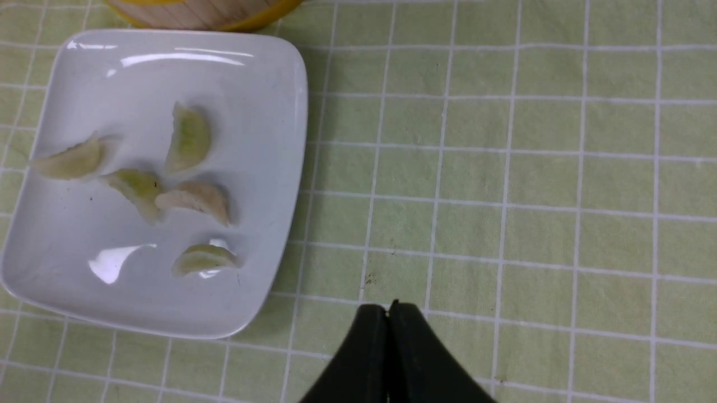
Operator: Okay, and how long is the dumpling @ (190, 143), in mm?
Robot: Best guess, 48 millimeters.
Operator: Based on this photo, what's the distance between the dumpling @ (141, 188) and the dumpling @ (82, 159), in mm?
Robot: Close to 62 millimeters.
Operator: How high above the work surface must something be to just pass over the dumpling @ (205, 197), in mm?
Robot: It reaches 23 millimeters.
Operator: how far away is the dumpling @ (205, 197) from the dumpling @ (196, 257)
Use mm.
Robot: I'd say 45 millimeters.
